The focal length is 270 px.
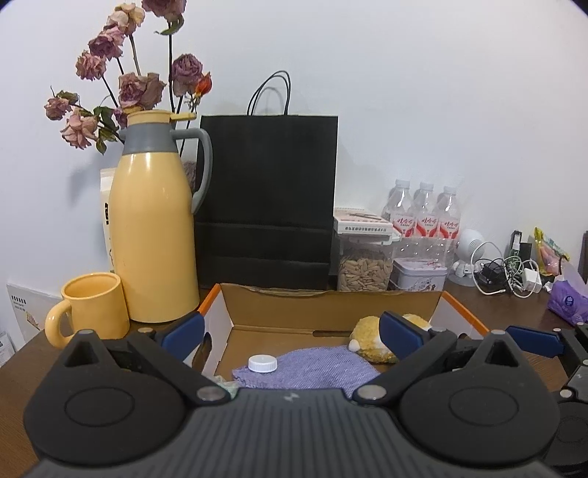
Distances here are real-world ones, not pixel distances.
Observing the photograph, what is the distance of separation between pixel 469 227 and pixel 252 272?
0.552 meters

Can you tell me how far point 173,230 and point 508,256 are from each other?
841 mm

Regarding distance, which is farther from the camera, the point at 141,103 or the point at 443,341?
the point at 141,103

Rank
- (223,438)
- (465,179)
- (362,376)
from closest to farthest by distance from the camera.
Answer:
(223,438) → (362,376) → (465,179)

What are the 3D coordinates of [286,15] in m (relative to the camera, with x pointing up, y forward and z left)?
(0.537, 0.474, 0.014)

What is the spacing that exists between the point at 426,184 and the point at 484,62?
17.20 inches

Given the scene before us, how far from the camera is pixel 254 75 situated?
1.700 feet

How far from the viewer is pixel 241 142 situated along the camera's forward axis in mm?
463

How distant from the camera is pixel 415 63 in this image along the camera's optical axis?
0.502m

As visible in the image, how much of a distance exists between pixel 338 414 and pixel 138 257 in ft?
1.211

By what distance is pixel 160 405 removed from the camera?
1.98 inches

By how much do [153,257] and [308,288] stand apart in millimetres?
281

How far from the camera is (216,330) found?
318 millimetres

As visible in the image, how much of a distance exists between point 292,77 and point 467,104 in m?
0.445

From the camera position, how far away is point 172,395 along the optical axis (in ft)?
0.180

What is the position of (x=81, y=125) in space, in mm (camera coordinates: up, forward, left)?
(200, 325, 354)

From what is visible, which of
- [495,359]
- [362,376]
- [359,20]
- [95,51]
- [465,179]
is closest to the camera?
[495,359]

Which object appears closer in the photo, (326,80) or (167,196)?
(167,196)

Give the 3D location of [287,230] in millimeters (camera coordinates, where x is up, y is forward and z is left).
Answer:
(26, 490, 10)

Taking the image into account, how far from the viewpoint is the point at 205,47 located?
49.5 cm

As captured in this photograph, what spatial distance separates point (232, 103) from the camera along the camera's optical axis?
535 millimetres

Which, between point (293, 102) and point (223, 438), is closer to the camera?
point (223, 438)

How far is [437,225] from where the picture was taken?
21.89 inches
